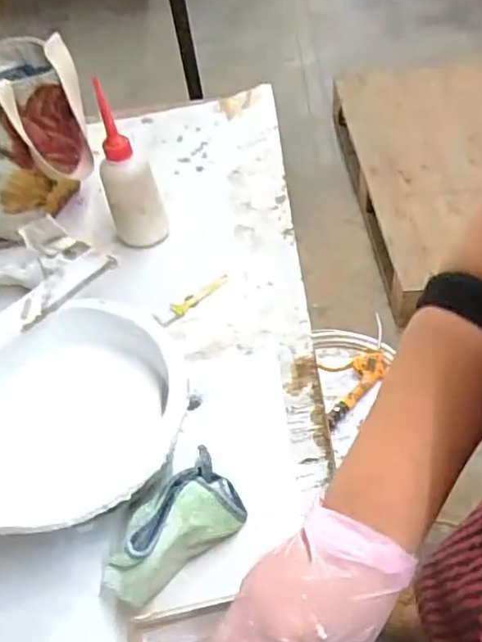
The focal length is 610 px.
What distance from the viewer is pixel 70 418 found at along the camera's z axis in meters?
0.53

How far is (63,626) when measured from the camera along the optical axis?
464 mm

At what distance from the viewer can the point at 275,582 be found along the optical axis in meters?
0.28

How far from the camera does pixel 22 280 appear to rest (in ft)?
2.44

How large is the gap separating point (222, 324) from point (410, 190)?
116.4 centimetres

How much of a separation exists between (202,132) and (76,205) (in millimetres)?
208

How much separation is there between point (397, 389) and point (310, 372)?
0.30m

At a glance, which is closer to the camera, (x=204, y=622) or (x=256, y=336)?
(x=204, y=622)

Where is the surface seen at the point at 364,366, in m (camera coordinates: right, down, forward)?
(0.222, 0.085, 1.071)

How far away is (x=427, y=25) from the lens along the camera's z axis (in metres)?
2.45

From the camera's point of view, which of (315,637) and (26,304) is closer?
(315,637)

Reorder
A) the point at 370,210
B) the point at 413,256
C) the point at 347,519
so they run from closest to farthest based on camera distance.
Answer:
the point at 347,519 → the point at 413,256 → the point at 370,210

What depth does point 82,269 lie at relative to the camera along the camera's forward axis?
608 mm

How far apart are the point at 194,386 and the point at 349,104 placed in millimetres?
1578

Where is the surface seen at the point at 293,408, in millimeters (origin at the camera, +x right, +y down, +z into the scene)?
(53, 88, 591)

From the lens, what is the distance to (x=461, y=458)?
0.968ft

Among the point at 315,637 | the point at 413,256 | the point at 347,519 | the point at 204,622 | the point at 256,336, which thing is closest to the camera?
the point at 315,637

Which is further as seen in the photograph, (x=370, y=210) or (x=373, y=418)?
(x=370, y=210)

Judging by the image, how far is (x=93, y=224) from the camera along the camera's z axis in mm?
838

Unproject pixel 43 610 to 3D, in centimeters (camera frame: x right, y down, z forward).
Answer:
(-15.8, 23.3, 47.4)

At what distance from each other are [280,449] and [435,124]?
5.011ft

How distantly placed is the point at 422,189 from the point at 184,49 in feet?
2.17

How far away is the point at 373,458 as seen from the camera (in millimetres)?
298
